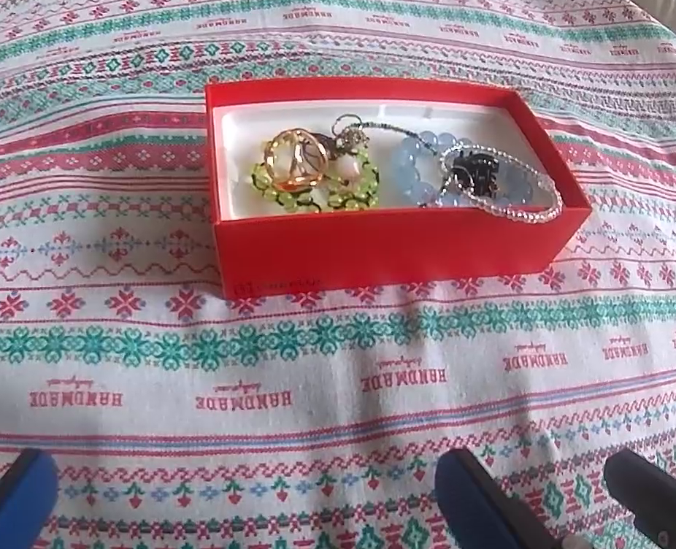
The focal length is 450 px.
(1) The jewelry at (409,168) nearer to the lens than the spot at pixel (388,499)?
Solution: Nope
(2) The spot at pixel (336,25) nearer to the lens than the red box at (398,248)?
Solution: Nope
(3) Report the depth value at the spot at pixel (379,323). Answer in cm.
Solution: 20.9 cm
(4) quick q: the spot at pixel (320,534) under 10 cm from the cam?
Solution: Nope
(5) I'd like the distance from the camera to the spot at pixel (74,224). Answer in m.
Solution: 0.198 m
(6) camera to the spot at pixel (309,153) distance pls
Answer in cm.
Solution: 20.7 cm
